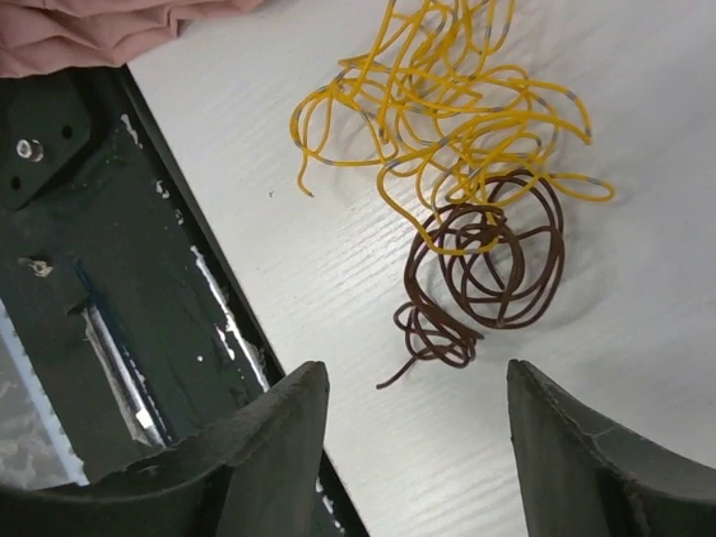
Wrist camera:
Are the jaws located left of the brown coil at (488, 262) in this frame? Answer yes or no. yes
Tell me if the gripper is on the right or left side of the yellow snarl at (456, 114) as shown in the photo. left
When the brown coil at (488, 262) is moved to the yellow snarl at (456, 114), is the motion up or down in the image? up
